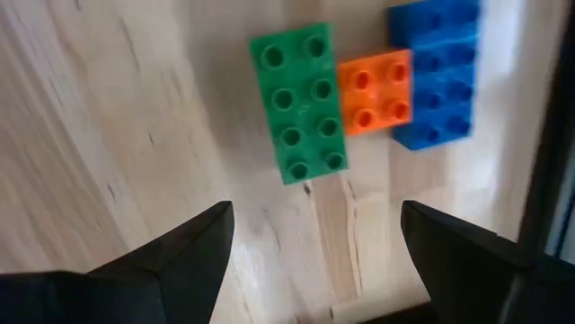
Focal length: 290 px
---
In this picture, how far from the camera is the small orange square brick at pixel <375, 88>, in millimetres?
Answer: Around 126 mm.
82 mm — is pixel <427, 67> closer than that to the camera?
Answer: No.
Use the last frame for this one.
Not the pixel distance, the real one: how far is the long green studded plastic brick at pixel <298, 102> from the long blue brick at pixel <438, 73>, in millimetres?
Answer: Around 67 mm.
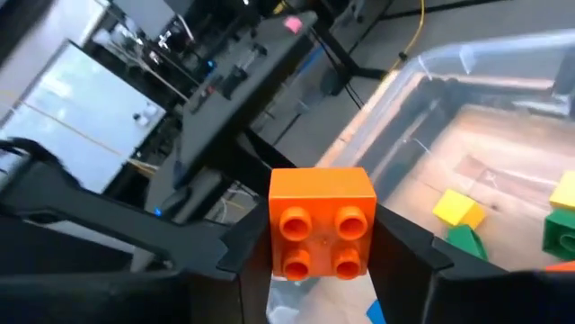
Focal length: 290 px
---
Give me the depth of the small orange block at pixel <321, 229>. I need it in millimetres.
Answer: Around 89 mm.
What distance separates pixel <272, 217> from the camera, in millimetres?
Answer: Around 88 mm.
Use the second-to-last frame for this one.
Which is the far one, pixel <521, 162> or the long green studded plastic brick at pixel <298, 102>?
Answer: Pixel <521, 162>.
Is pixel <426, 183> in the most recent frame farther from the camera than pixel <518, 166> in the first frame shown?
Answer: Yes.
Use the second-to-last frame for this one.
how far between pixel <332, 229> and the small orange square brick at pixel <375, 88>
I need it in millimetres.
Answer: Around 89 mm.
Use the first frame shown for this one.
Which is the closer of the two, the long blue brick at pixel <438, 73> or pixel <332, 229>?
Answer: The long blue brick at pixel <438, 73>.
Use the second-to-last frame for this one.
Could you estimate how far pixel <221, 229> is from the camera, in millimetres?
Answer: Around 92 mm.
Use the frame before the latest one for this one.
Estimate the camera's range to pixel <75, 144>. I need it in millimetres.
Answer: Around 128 mm.
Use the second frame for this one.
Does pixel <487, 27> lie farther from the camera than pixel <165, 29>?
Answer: No.
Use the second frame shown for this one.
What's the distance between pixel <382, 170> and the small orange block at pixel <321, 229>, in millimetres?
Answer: Around 334 mm.
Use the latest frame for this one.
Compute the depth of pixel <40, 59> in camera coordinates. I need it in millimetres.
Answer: Around 2199 mm.
